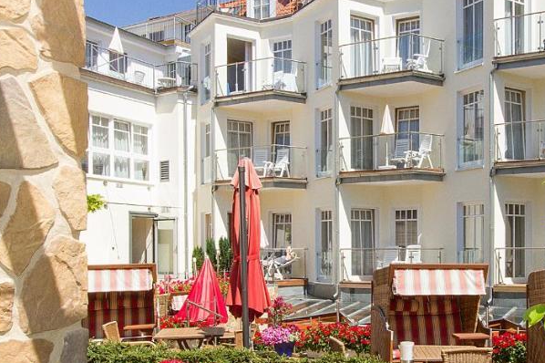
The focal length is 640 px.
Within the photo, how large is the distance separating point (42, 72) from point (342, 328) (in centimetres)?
786

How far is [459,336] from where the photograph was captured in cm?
842

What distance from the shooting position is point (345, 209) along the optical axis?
19690mm

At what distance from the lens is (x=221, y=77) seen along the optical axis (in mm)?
23291

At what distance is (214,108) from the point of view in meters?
23.0

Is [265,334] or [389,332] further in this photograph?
[265,334]

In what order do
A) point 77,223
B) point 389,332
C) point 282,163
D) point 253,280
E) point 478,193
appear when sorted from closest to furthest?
point 77,223 < point 389,332 < point 253,280 < point 478,193 < point 282,163

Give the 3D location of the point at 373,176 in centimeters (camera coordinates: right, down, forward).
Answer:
(298, -14, 1870)

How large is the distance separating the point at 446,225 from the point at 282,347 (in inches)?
413

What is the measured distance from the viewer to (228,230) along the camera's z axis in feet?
74.1

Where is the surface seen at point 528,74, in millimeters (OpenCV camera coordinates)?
(7031, -2957, 17193)

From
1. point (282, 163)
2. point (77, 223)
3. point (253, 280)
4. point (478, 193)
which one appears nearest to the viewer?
point (77, 223)

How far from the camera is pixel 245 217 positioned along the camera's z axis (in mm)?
9003

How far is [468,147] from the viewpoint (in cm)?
1791

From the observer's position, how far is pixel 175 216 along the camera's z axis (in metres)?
24.4

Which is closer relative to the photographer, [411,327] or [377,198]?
[411,327]

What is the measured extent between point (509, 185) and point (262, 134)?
379 inches

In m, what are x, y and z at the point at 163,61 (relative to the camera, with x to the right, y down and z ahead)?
(-4.73, -5.31, 30.59)

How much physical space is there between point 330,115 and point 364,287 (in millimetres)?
6237

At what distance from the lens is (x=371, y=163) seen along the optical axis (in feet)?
66.4

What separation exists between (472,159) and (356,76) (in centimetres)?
459

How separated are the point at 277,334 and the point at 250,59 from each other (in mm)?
16565

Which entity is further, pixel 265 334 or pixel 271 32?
pixel 271 32
